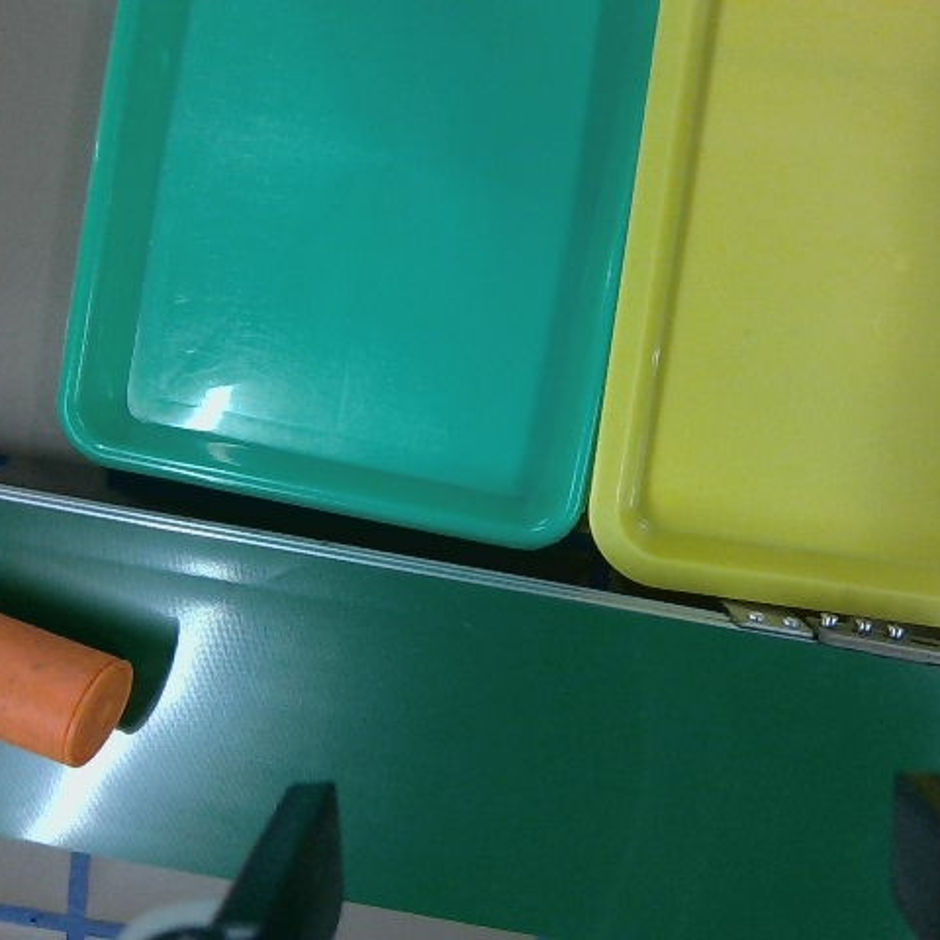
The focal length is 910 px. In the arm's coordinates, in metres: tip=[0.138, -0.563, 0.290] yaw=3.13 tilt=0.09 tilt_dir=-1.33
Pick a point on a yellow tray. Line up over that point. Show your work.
Yellow tray: at (884, 406)
Where the gripper would land: (585, 593)
Error right in the picture ≈ 0.146 m
Error up in the picture ≈ 0.078 m
Picture right, in the arm's axes = (cos(yaw), sin(yaw)) = (cos(3.13), sin(3.13)) = (-1.000, 0.012)
Picture up, in the arm's axes = (-sin(yaw), cos(yaw)) = (-0.012, -1.000)
Move = error right × picture right + error up × picture up = 0.146 × (-1.000, 0.012) + 0.078 × (-0.012, -1.000) = (-0.147, -0.076) m
Goal = tip + move = (0.138, -0.563) + (-0.147, -0.076) = (-0.009, -0.639) m
Length of the move = √((-0.147)² + (-0.076)²) = 0.165 m
Lined up before the move (within 0.02 m)? 0.165 ≥ 0.02, so no
